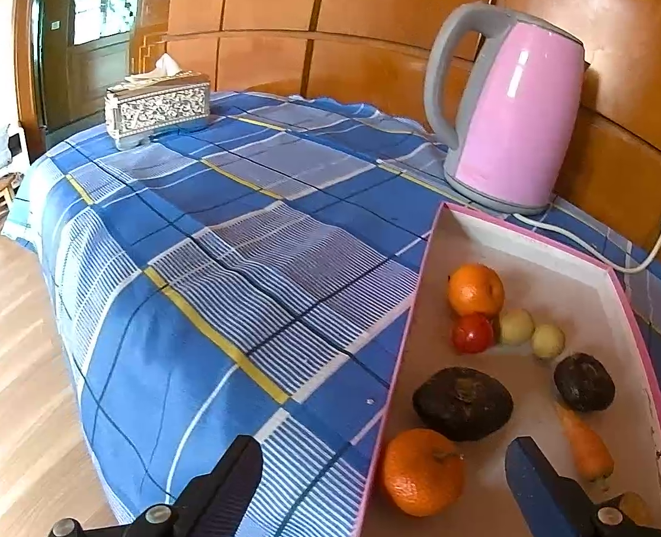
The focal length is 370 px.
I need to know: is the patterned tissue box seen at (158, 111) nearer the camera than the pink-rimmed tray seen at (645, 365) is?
No
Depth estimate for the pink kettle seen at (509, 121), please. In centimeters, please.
Around 34.4 cm
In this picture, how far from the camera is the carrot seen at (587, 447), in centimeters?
Around 14.6 cm
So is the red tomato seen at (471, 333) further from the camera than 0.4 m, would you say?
No
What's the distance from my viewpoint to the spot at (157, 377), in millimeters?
Around 205 mm
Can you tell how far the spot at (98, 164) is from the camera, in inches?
Around 17.7 in
